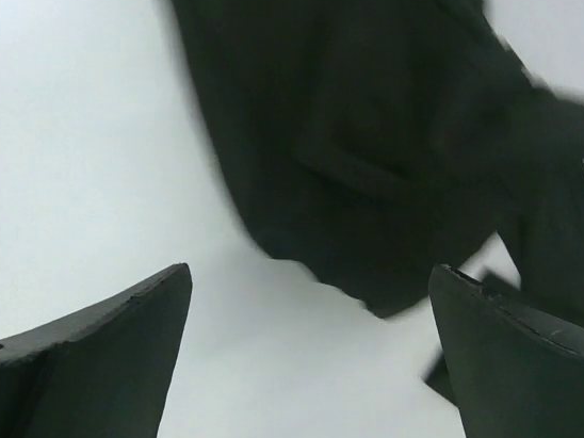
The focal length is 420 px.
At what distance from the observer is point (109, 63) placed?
1.024 ft

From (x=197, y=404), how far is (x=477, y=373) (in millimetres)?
255

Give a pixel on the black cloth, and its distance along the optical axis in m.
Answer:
(393, 127), 0.310 m

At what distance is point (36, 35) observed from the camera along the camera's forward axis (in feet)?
1.010

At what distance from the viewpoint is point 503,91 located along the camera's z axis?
12.47 inches

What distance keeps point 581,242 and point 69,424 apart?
1.307 feet

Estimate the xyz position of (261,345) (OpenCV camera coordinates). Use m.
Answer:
(-0.023, 0.096, 0.315)

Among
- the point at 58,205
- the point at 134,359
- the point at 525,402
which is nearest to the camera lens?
the point at 525,402

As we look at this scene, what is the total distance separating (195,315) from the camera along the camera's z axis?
0.311m

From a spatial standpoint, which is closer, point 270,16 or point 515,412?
point 515,412

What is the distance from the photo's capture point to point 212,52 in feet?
1.016

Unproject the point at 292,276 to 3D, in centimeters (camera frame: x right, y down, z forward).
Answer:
(0.0, 4.4, 31.9)

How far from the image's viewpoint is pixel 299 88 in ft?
1.024

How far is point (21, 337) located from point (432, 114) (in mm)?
294

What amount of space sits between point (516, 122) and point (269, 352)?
10.45 inches

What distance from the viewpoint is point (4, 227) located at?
0.982ft

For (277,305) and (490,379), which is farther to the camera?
(277,305)

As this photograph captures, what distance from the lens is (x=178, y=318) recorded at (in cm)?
13.9
